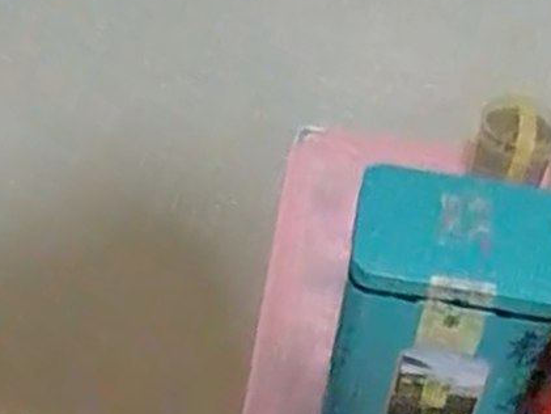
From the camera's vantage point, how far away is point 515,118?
54.4 cm

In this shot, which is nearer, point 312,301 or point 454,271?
point 454,271

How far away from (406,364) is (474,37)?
0.305m

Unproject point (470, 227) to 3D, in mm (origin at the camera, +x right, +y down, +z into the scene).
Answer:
(77, 8, 369)

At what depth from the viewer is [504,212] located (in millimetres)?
380

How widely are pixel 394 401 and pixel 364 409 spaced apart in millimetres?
16

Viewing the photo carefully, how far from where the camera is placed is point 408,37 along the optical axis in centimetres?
63.4

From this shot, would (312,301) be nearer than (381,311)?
No

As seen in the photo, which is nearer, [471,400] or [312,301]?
[471,400]

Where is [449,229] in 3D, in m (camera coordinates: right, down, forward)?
(0.069, 0.009, 0.368)

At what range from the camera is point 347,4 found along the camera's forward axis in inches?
24.46

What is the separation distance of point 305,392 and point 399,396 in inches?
3.76

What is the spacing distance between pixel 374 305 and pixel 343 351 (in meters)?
0.038

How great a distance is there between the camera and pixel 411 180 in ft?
1.272

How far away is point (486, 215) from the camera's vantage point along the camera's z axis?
372 mm

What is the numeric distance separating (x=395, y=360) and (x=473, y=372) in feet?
0.104

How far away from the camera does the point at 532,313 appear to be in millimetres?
354

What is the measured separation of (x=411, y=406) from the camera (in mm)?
402

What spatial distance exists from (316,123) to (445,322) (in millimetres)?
296

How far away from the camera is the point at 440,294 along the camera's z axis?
1.158ft

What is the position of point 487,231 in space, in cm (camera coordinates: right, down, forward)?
(8.5, 1.0, 37.2)
